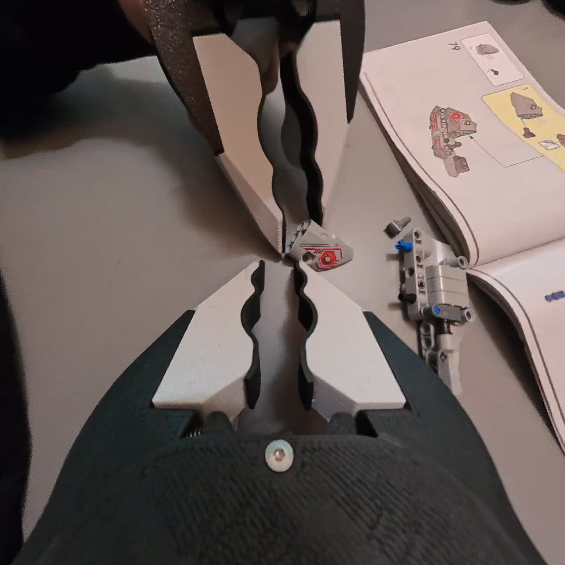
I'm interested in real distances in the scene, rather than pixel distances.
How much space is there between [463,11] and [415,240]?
0.235 m

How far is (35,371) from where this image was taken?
0.482ft

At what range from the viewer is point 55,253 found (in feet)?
0.552

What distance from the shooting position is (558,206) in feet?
0.495

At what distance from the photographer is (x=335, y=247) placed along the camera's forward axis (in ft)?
0.503

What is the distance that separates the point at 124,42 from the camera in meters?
0.165

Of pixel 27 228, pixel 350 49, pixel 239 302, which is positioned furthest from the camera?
pixel 27 228

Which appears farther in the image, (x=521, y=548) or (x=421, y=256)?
(x=421, y=256)

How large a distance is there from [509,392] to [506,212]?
105 mm

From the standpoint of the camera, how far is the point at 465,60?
20.1 cm

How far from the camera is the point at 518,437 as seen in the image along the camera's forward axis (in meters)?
0.130

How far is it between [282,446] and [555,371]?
0.162m

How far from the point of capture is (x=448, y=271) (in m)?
0.142

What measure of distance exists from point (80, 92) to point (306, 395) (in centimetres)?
30.1

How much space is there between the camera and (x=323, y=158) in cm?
13.3

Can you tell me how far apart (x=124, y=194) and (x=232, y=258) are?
98mm

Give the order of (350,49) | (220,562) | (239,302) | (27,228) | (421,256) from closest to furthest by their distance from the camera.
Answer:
1. (220,562)
2. (239,302)
3. (350,49)
4. (421,256)
5. (27,228)

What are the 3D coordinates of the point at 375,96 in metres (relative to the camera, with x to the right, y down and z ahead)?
(0.073, -0.145, 0.194)

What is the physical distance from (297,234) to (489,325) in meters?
0.127

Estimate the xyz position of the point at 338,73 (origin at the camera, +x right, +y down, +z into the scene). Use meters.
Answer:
(0.027, -0.101, 0.120)

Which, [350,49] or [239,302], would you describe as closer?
[239,302]

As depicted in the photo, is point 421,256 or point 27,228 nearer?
point 421,256

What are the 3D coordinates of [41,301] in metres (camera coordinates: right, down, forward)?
(-0.158, 0.013, 0.159)
